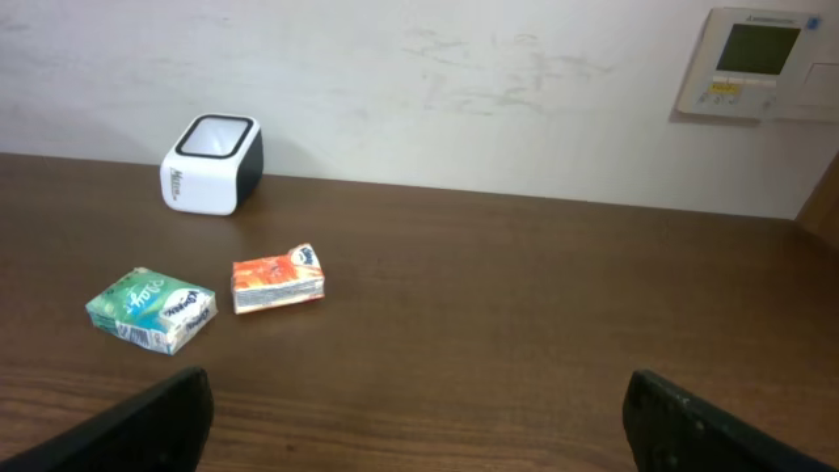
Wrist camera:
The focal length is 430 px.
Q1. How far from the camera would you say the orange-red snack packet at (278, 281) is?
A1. 14.0 inches

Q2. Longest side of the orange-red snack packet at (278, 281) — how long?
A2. 2.9 inches

